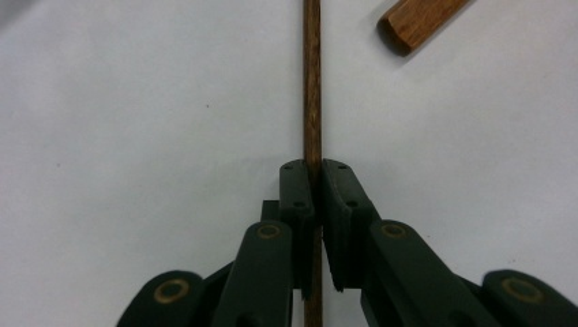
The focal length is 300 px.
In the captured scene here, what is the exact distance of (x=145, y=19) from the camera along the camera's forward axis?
0.105 m

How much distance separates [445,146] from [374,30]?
0.168 ft

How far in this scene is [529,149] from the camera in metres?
0.114

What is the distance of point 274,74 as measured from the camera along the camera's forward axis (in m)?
0.108

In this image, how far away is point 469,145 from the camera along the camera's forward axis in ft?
0.371

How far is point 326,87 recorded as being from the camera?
0.359 feet

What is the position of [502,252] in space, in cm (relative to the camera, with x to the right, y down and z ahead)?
(8.6, 3.6, 11.8)

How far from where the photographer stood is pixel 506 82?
111 mm

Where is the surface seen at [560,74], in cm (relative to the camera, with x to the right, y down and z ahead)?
(10.3, -3.4, 11.1)

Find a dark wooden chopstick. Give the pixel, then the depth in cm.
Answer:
(312,82), 10.6 cm

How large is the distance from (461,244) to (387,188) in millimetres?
38

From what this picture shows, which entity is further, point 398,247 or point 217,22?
point 217,22

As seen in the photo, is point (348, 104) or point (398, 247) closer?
point (398, 247)

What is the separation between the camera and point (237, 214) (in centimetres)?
11.3

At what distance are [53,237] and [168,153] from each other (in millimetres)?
55

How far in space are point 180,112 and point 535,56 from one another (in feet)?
0.440

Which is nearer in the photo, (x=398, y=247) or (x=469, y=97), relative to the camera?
(x=398, y=247)

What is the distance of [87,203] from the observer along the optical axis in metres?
0.111
